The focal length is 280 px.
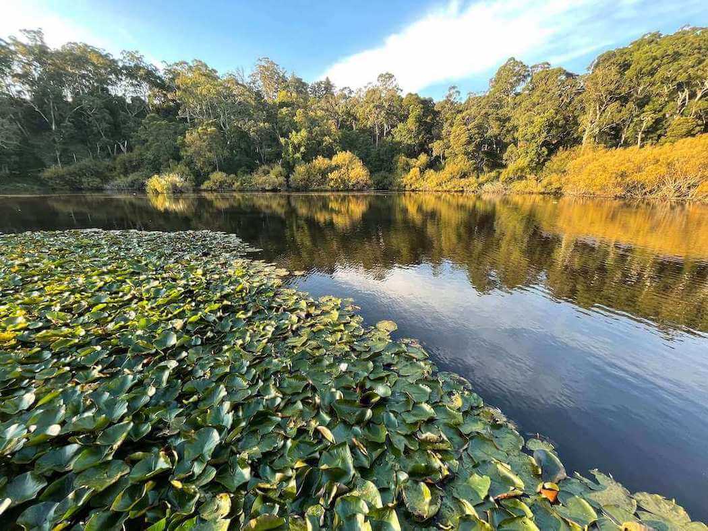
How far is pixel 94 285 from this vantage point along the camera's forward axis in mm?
5590

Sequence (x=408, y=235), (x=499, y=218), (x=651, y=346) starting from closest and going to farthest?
(x=651, y=346), (x=408, y=235), (x=499, y=218)

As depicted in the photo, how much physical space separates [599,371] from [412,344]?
9.80ft

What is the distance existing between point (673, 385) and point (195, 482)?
20.7 ft

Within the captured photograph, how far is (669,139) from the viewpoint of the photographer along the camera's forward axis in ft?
107

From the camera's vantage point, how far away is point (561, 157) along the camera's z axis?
41.2m

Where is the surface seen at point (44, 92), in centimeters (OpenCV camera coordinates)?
(-4540, -2540, 4153)

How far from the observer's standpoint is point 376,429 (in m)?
2.67

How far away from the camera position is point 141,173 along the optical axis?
40.2 meters

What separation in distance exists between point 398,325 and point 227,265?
545 cm

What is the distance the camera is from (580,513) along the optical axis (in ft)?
7.03

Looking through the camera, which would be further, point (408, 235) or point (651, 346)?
point (408, 235)

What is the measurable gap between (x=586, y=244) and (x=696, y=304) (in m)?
5.91

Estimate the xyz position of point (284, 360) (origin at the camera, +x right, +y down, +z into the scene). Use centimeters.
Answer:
(-90, 125, 370)

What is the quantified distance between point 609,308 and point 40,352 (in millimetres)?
10303

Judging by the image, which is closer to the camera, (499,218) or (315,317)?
(315,317)

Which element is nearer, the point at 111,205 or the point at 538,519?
the point at 538,519

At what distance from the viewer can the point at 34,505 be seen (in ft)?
5.65

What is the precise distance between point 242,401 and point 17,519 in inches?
58.6

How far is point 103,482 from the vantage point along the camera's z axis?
1.92m

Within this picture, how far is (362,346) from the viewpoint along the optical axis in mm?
4406

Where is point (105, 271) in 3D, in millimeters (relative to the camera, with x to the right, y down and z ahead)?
(-5717, 132, 6508)

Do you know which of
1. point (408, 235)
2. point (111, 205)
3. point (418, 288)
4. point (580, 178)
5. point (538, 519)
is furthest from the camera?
point (580, 178)
